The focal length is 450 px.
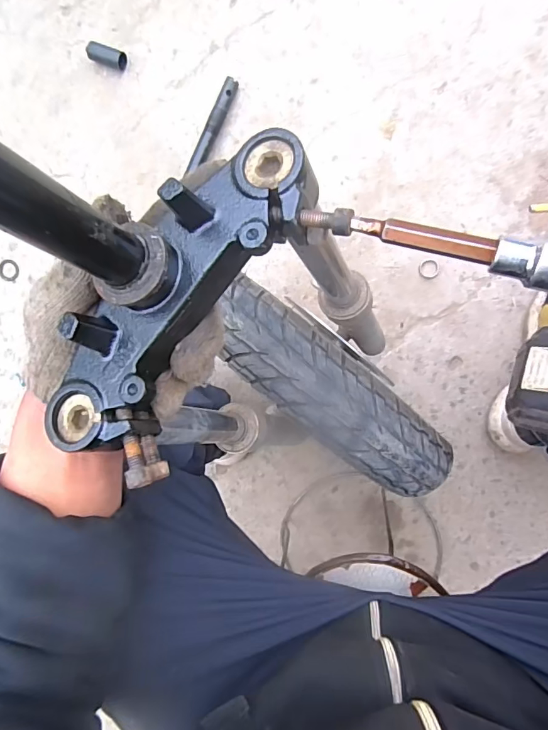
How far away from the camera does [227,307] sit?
41.6 centimetres

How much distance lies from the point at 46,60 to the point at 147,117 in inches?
8.40

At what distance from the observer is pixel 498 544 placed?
768 millimetres

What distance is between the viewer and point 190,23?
0.764 meters

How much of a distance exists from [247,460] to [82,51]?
77.3 cm

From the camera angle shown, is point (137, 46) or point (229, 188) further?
point (137, 46)

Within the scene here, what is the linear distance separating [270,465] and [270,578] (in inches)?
15.72

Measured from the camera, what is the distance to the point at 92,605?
0.275 metres

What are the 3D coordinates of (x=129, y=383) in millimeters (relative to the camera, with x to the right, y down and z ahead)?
(-70, 9, 219)

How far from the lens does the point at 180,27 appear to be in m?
0.765

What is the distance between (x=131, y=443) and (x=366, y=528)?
65.8cm

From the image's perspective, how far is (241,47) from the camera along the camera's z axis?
75.5 centimetres

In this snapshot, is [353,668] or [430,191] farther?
[430,191]

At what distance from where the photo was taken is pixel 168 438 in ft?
0.953

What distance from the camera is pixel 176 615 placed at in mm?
370

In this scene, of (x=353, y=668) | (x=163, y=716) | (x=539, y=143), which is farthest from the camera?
(x=539, y=143)

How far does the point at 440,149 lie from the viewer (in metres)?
0.732

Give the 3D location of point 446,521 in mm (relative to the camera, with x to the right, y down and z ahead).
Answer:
(296, 269, 775)

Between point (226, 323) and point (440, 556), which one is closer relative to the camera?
point (226, 323)

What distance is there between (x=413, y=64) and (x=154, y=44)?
43.3 cm

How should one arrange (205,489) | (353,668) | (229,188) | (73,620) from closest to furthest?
1. (229,188)
2. (73,620)
3. (353,668)
4. (205,489)

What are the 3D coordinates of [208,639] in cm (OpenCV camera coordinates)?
(-5.4, 22.7, 37.5)

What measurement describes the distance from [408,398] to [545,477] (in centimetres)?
25.7
